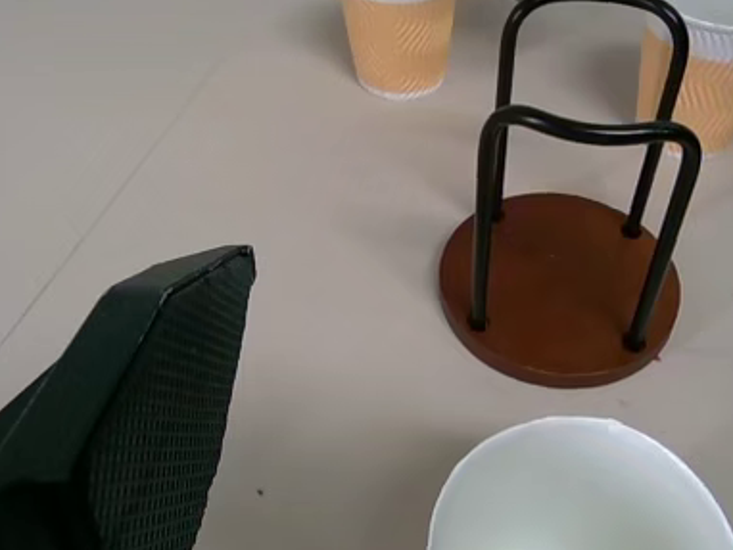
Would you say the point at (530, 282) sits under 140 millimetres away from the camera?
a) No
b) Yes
a) No
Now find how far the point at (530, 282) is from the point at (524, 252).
19 millimetres
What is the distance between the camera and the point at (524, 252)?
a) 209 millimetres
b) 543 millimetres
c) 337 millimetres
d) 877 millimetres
c) 337 millimetres
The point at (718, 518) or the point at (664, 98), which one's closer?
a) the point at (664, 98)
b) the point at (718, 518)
b) the point at (718, 518)
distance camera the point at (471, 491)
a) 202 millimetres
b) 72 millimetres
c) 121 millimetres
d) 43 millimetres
a) 202 millimetres
